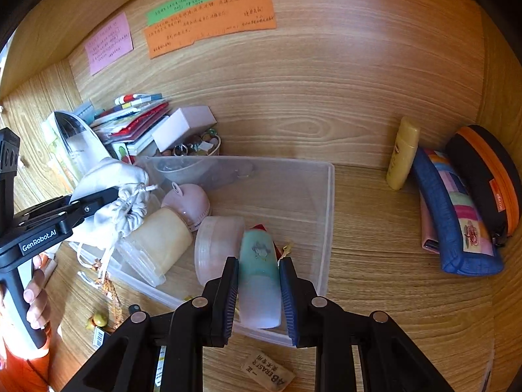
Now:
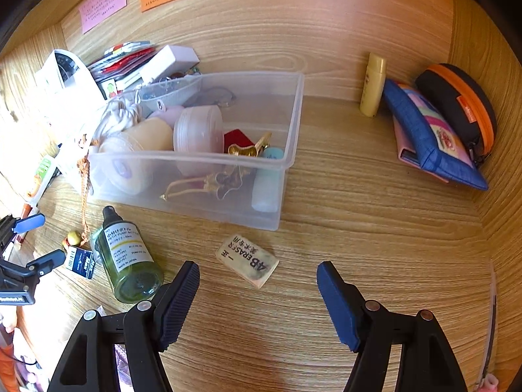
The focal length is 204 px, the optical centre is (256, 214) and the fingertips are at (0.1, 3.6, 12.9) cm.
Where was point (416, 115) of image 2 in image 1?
[445, 205]
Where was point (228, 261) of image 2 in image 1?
[252, 375]
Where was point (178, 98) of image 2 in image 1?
[195, 172]
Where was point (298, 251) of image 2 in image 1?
[313, 363]
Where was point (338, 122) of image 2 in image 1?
[363, 203]
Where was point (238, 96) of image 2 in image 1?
[259, 168]
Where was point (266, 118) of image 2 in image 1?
[290, 203]
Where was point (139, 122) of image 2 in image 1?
[152, 215]
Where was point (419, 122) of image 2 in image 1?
[448, 216]
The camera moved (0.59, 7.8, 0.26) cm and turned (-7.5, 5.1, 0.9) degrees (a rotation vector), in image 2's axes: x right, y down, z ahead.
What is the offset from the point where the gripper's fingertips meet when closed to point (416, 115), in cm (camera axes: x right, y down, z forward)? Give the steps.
Match in image 1: (445, 205)
Lens distortion: too large to triangulate
Depth ≈ 15.4 cm
Right of the camera ≈ 17.7 cm
Down from the camera ≈ -11.0 cm
From the fingertips = (right, down, depth) - fingertips = (17.7, -11.0, 15.4) - (0.1, 3.6, 12.9) = (17.6, -14.6, 2.5) cm
Would the fingertips close on that exact spot? no
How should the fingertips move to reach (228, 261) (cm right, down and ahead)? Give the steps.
Match in image 1: (252, 375)
Lens distortion: too large to triangulate
Depth ≈ 14.6 cm
Right of the camera ≈ -2.1 cm
Down from the camera ≈ 3.5 cm
From the fingertips = (right, down, depth) - fingertips = (-2.1, 3.5, 14.6) - (0.1, 3.6, 12.9) = (-2.2, -0.1, 1.7) cm
Would the fingertips close on that exact spot? no
